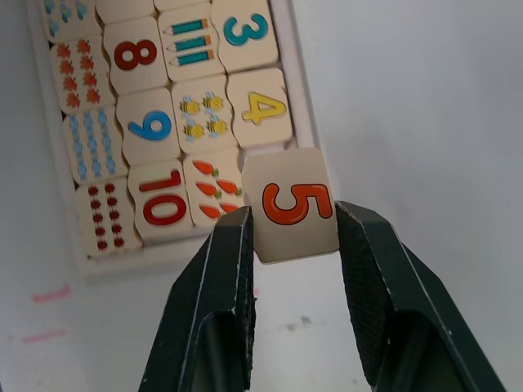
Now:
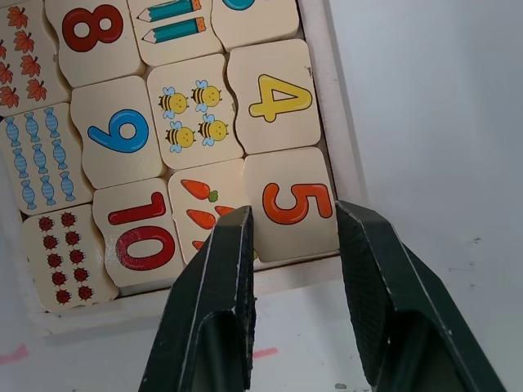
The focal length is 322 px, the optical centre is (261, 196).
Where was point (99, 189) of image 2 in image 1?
[133, 166]
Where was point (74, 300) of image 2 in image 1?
[110, 247]
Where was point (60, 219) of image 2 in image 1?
[103, 187]
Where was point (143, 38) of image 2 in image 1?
[170, 62]
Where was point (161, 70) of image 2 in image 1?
[181, 84]
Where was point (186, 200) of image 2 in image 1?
[196, 175]
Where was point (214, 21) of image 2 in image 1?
[220, 53]
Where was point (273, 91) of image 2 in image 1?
[258, 102]
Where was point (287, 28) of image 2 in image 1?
[269, 58]
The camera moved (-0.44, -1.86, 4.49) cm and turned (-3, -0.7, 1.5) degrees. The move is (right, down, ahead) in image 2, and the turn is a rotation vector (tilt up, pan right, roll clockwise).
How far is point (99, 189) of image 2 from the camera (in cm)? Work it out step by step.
Same point in image 1: (133, 166)
Lens distortion: small
Without the rotation = (133, 166) rotated by (3, 0.7, -1.5) degrees = (136, 152)
Shift in x = 136 - 99 = 37 px
Pixels from centre = 136 - 261 = -125 px
Depth = (focal length · move right - pixels from centre · move ahead) / shift = (322 · (-0.44) - (-125) · 4.49) / 37 = (-141.68 - (-561.25)) / 37 = 419.57 / 37 = 11.3 cm
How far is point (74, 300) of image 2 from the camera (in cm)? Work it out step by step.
Same point in image 1: (110, 247)
Lens distortion: small
Without the rotation = (110, 247) rotated by (3, 0.7, -1.5) degrees = (117, 233)
Shift in y = 233 - 300 = -67 px
Pixels from centre = 233 - 196 = 37 px
Depth = (focal length · move down - pixels from centre · move ahead) / shift = (322 · (-1.86) - 37 · 4.49) / (-67) = (-598.92 - 166.13) / (-67) = -765.05 / (-67) = 11.4 cm
